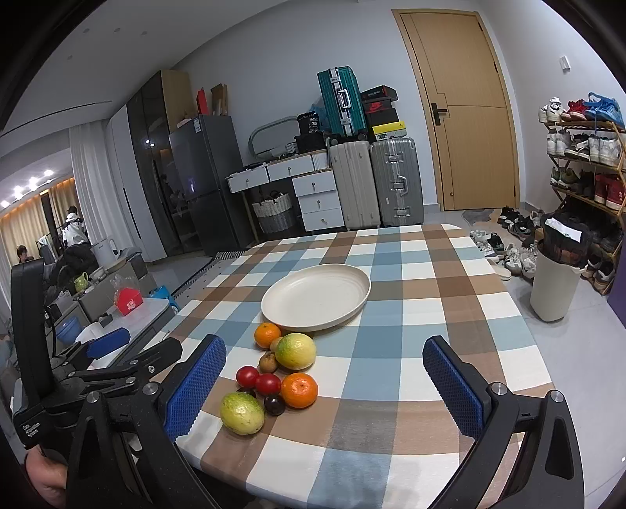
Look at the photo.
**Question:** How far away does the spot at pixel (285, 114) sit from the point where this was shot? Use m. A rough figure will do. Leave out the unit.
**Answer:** 2.1

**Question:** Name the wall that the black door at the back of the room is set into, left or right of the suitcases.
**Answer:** The door is tan, not black; it's right of the suitcases.

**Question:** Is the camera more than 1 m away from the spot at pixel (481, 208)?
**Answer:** yes

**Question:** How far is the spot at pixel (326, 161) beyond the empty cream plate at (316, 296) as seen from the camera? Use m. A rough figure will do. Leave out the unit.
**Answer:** 1.5

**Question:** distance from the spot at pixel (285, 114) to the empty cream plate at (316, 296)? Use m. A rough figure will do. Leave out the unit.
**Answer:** 2.4

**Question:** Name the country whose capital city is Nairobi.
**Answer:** Kenya

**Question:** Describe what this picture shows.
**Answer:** A wide-angle view of a room with a checkered tablecloth holding fruit and a plate, with suitcases, drawers, a door and a shoe rack behind it and gripper jaws in the foreground.

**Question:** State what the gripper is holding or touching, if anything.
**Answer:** The gripper is open and isn't holding anything.

